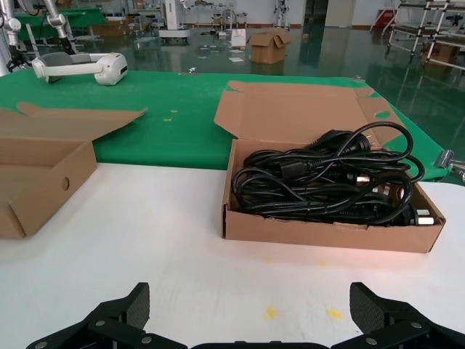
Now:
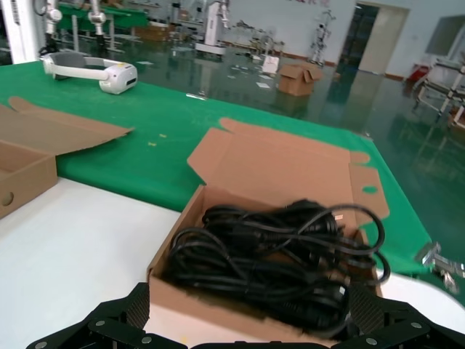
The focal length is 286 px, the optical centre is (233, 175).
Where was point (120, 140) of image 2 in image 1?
[137, 122]
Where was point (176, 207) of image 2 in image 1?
[213, 166]
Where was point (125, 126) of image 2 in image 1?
[136, 109]
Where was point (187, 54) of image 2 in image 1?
[151, 43]
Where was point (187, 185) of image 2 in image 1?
[217, 146]
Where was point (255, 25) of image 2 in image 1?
[213, 2]
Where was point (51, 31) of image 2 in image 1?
[14, 42]
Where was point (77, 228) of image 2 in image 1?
[135, 198]
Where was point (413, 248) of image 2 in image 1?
[430, 158]
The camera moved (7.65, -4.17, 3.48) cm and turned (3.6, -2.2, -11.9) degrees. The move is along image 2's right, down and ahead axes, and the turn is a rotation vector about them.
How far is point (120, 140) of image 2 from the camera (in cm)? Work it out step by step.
In image 1: (137, 122)
Lens distortion: small
Corrected for the turn = (137, 122) rotated by (-3.6, 2.2, 11.9) degrees = (161, 124)
Parallax in x = 161 - 120 = 41 px
Pixels from centre = 161 - 233 = -72 px
Depth = (focal length * move right - pixels from centre * move ahead) / parallax = (286 * 7.65 - (-72) * 3.48) / 41 = (2187.9 - (-250.56)) / 41 = 2438.46 / 41 = 59.5 cm
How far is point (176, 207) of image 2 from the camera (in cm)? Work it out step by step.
In image 1: (213, 166)
Lens distortion: small
Corrected for the turn = (213, 166) rotated by (-3.6, 2.2, 11.9) degrees = (224, 181)
Parallax in x = 224 - 176 = 48 px
Pixels from centre = 224 - 233 = -9 px
Depth = (focal length * move right - pixels from centre * move ahead) / parallax = (286 * 7.65 - (-9) * 3.48) / 48 = (2187.9 - (-31.32)) / 48 = 2219.22 / 48 = 46.2 cm
